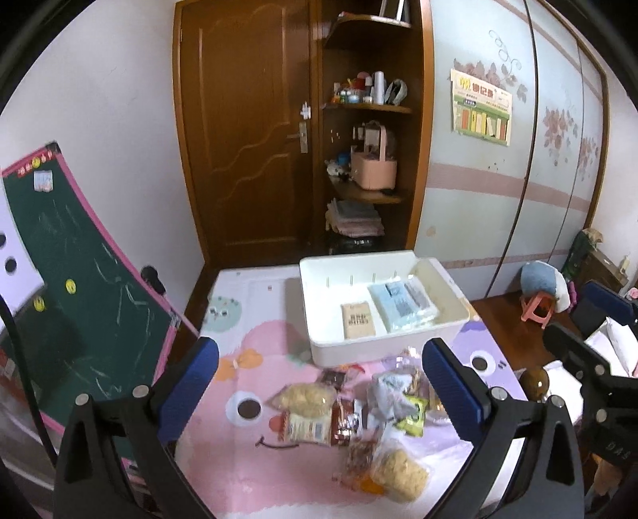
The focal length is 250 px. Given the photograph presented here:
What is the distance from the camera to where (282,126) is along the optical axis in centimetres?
129.8

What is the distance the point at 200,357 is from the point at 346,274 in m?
0.53

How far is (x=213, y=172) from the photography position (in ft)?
4.62

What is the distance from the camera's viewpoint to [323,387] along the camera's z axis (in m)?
0.35

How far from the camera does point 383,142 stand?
97.8cm

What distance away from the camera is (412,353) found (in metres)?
0.39

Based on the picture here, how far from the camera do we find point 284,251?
182.0 centimetres

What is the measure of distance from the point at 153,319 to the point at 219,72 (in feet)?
4.61

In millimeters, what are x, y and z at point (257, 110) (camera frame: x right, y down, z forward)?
(-361, -964, 1216)

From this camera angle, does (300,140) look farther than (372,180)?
Yes

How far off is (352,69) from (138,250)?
1.51 m

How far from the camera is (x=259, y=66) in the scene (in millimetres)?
1045

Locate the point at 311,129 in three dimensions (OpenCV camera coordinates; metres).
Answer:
(-0.035, -0.859, 1.318)

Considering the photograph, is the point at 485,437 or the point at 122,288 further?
the point at 122,288

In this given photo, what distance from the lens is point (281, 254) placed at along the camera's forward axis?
1829mm

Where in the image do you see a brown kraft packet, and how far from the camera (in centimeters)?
(357, 320), 50.7 centimeters

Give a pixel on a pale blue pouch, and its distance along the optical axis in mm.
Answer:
(403, 305), 520 mm

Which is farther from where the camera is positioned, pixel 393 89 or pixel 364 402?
pixel 393 89

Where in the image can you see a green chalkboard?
(80, 303)

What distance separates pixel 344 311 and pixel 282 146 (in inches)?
48.54
